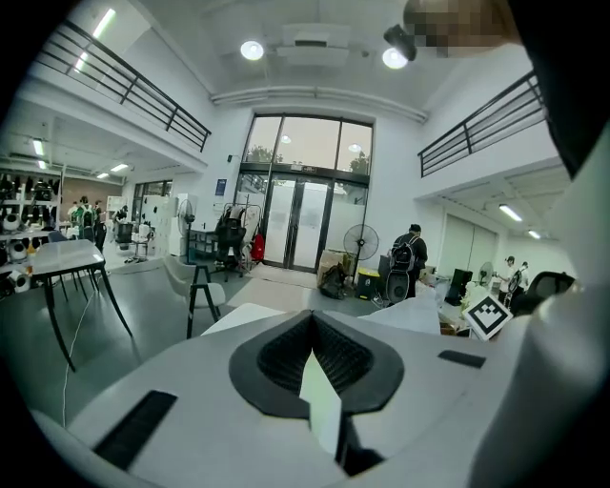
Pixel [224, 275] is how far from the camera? I'd say 2.490 meters.
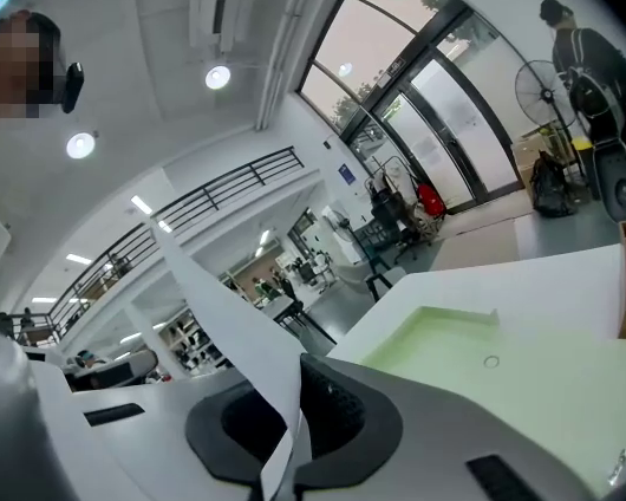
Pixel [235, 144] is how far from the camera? I'd say 4.193 meters.
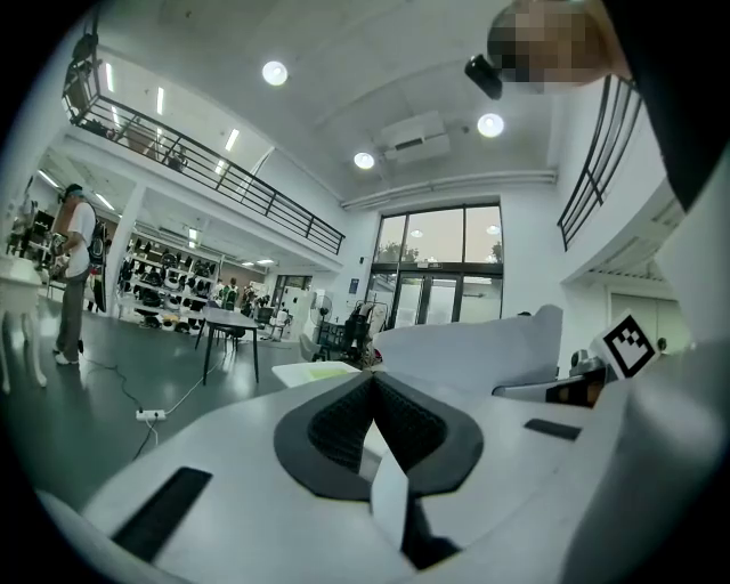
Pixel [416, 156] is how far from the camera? I'd say 3.526 meters.
